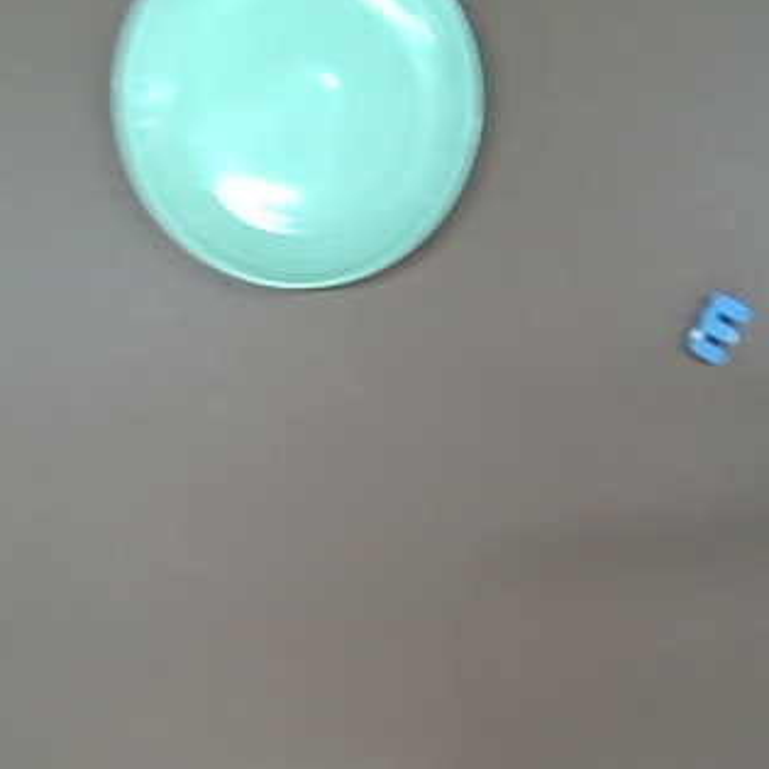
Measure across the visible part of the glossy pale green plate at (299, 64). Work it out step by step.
Actual size ≈ 20.3 cm
Edge pixels: (113, 102), (482, 102)
Size in the image = 482 − 113 = 369 px
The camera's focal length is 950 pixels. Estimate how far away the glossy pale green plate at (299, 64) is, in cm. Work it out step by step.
Depth = focal length × actual size / size in the image = 950 × 20.3 / 369 = 52.3 cm
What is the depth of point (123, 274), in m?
0.564
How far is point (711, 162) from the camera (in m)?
0.542
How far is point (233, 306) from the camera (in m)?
0.566
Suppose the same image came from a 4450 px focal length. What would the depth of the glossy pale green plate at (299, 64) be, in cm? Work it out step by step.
Depth = focal length × actual size / size in the image = 4450 × 20.3 / 369 = 244.8 cm
